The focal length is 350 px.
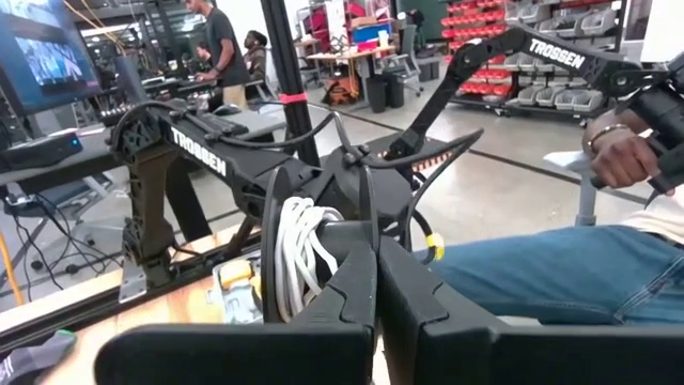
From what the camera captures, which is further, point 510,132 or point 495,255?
point 510,132

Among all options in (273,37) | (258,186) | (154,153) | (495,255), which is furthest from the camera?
(495,255)

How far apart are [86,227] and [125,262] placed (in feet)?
8.257

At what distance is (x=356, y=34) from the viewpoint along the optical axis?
484.7 centimetres

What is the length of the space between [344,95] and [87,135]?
4440 millimetres

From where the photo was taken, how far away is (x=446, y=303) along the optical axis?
0.064 meters

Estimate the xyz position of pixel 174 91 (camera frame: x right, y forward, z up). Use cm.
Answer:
(-157.9, 319.4, 96.9)

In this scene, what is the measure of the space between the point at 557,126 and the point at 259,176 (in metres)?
3.471

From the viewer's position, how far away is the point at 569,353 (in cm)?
3.4

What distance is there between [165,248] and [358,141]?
3.090m

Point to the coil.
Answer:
(291,244)

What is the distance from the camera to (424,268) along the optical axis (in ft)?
0.264

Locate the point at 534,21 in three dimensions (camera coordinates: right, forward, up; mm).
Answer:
(1683, 3033, 1540)

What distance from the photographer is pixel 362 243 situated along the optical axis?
0.323 ft

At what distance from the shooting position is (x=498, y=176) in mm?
2470

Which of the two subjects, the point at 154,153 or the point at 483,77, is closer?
the point at 154,153

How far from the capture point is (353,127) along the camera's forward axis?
163.76 inches

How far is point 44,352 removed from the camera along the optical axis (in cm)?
55.8
